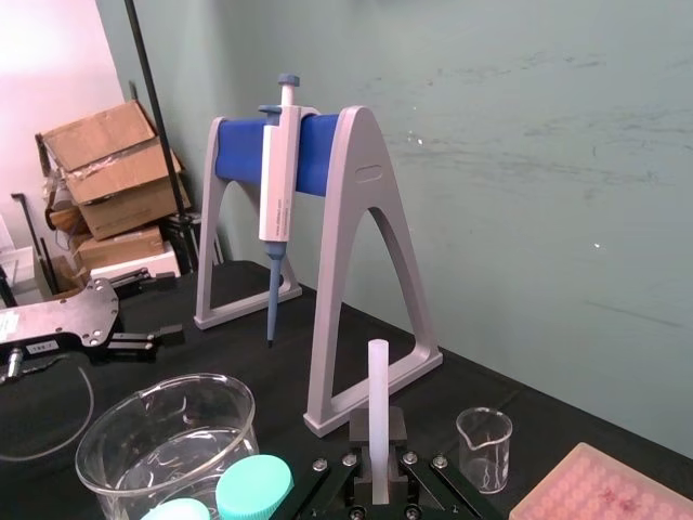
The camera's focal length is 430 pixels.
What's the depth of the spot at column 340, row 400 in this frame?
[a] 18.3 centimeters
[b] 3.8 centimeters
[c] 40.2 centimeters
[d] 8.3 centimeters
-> c
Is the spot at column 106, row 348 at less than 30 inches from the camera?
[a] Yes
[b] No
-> a
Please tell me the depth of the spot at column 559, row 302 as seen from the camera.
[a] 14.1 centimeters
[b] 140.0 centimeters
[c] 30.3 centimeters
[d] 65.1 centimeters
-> d
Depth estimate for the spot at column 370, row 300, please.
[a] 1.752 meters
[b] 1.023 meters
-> b
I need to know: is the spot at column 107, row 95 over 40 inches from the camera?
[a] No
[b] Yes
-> b
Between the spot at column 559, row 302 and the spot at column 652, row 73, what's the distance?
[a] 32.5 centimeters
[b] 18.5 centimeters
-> a
